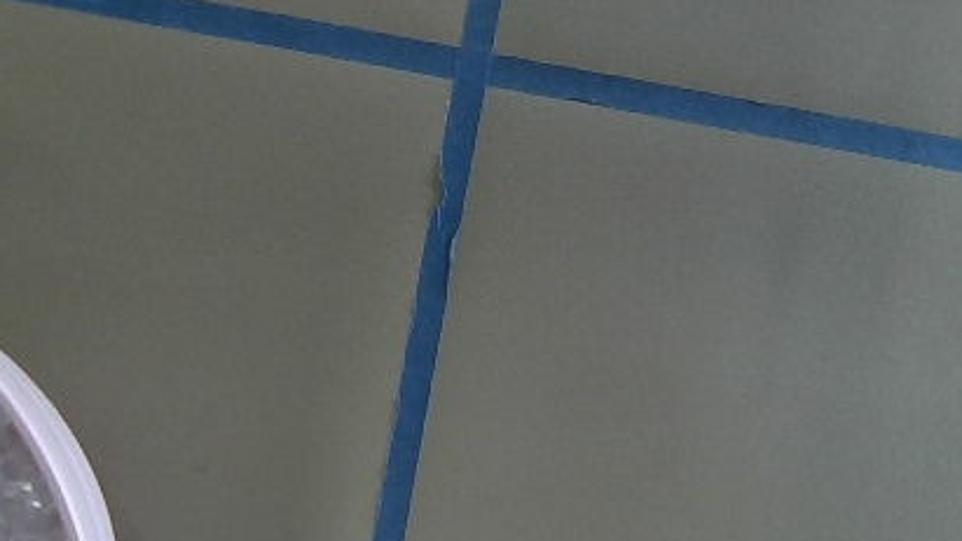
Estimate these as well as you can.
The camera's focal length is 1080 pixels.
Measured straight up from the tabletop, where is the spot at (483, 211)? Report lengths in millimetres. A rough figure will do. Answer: 0
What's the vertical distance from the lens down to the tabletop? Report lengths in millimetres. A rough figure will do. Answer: 344
